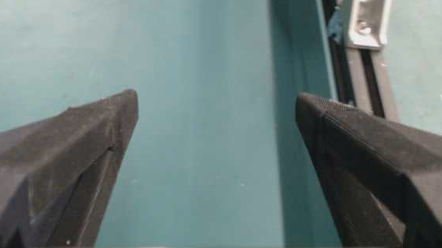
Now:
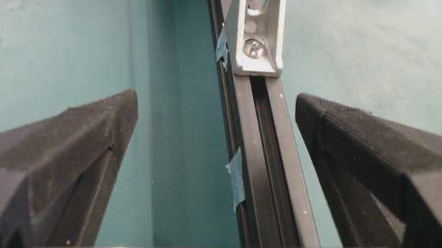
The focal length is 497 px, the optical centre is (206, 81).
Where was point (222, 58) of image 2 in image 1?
[334, 34]
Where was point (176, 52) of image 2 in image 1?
[291, 28]
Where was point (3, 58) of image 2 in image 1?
[161, 25]
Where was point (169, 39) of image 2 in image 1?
[284, 17]
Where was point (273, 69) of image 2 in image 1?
[377, 44]
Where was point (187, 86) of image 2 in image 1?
[301, 55]
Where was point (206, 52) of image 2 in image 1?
[318, 29]
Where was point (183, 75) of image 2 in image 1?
[297, 46]
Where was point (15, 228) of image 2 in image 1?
on the gripper
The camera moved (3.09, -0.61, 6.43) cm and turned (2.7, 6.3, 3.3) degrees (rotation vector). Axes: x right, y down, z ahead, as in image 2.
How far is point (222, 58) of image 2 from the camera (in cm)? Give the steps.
Same point in image 1: (334, 34)
Lens distortion: small
Without the rotation = (334, 34) rotated by (-2.7, -6.3, -3.3) degrees = (275, 53)
Shift in x = 275 - 222 = 53 px
Pixels from centre = 275 - 206 = 69 px
Depth = (focal length * move right - pixels from centre * move ahead) / shift = (497 * 3.09 - 69 * 6.43) / 53 = (1535.73 - 443.67) / 53 = 1092.06 / 53 = 20.6 cm
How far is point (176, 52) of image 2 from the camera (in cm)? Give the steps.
Same point in image 1: (291, 28)
Lens distortion: small
Without the rotation = (291, 28) rotated by (-2.7, -6.3, -3.3) degrees = (233, 49)
Shift in x = 233 - 176 = 57 px
Pixels from centre = 233 - 206 = 27 px
Depth = (focal length * move right - pixels from centre * move ahead) / shift = (497 * 3.09 - 27 * 6.43) / 57 = (1535.73 - 173.61) / 57 = 1362.12 / 57 = 23.9 cm
